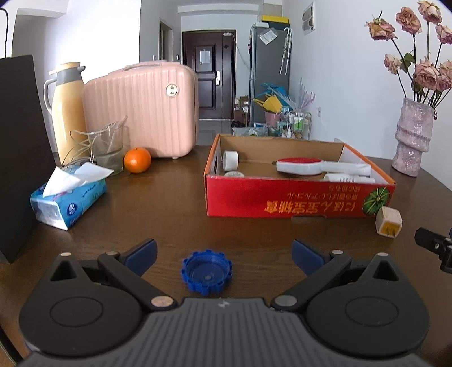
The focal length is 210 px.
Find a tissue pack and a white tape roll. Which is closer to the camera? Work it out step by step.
Tissue pack: at (60, 211), depth ≈ 25.4 cm
White tape roll: at (229, 157), depth ≈ 43.6 cm
Depths: 25.4 < 43.6
Answer: tissue pack
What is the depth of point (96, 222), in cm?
29.9
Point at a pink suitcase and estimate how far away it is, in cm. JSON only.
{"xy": [156, 94], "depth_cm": 43.4}
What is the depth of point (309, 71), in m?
1.890
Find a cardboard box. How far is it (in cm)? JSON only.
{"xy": [267, 192], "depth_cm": 29.5}
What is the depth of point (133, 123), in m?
0.467
